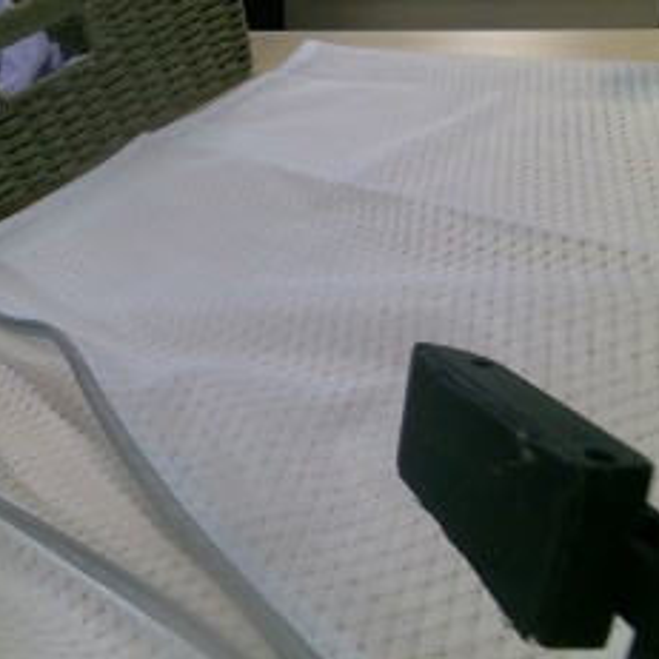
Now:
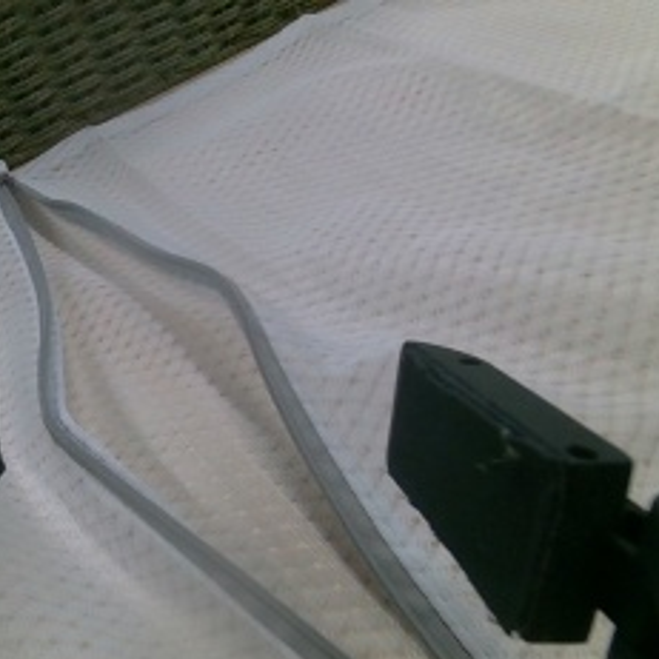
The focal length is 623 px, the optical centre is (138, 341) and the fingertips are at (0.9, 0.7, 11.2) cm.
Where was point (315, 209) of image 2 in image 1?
[146, 279]
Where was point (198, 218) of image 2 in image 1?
[56, 296]
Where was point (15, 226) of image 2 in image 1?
out of view
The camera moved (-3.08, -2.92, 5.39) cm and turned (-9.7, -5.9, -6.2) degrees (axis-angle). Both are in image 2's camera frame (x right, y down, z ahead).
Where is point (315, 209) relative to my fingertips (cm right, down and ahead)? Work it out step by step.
Same point in image 1: (146, 279)
Lens distortion: small
Corrected for the turn = (146, 279) rotated by (9.7, 5.9, 6.2) degrees = (225, 174)
Shift in x = 225 - 315 = -90 px
Pixels from centre = 225 - 138 = 87 px
Depth = (focal length · move right - pixels from centre · move ahead) / shift = (623 · (-3.08) - 87 · 5.39) / (-90) = (-1918.84 - 468.93) / (-90) = -2387.77 / (-90) = 26.5 cm
Right of the camera = (x - centre x) · depth / focal length = (315 - 138) · 26.5 / 623 = 7.5 cm
Down from the camera = (y - centre y) · depth / focal length = (209 - 341) · 26.5 / 623 = -5.6 cm
From the fingertips = (right, down, depth) - fingertips = (7.5, -5.6, 26.5) - (0.9, 0.7, 11.2) = (6.6, -6.3, 15.3) cm
Would closing now pinch that exact spot? no
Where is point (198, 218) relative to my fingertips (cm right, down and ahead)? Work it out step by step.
Same point in image 1: (56, 296)
Lens distortion: small
Corrected for the turn = (56, 296) rotated by (9.7, 5.9, 6.2) degrees = (130, 183)
Shift in x = 130 - 198 = -68 px
Pixels from centre = 130 - 138 = -8 px
Depth = (focal length · move right - pixels from centre · move ahead) / shift = (623 · (-3.08) - (-8) · 5.39) / (-68) = (-1918.84 - (-43.12)) / (-68) = -1875.72 / (-68) = 27.6 cm
Right of the camera = (x - centre x) · depth / focal length = (198 - 138) · 27.6 / 623 = 2.7 cm
Down from the camera = (y - centre y) · depth / focal length = (218 - 341) · 27.6 / 623 = -5.4 cm
From the fingertips = (right, down, depth) - fingertips = (2.7, -5.4, 27.6) - (0.9, 0.7, 11.2) = (1.8, -6.1, 16.4) cm
Would closing now pinch that exact spot? no
